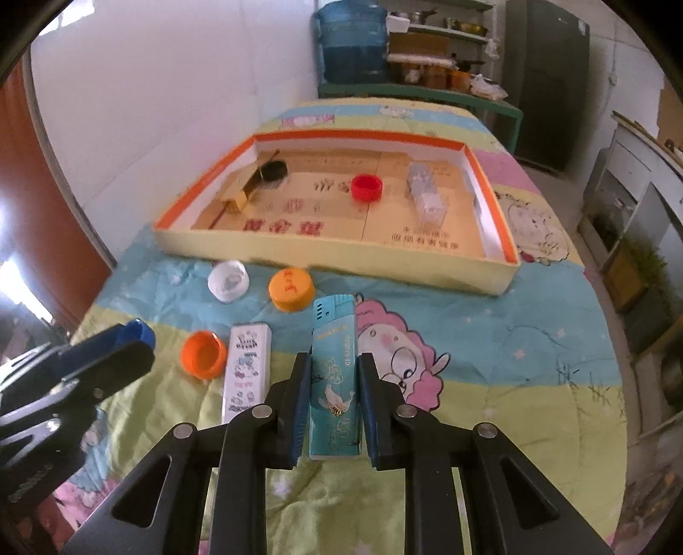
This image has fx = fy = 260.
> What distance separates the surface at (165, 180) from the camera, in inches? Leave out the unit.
11.1
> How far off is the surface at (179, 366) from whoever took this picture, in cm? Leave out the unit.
14.8
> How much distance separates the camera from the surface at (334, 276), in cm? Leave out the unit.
18.0
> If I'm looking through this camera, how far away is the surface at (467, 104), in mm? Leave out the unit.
702
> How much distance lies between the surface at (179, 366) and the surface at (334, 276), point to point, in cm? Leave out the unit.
12.3
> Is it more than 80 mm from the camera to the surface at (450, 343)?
yes
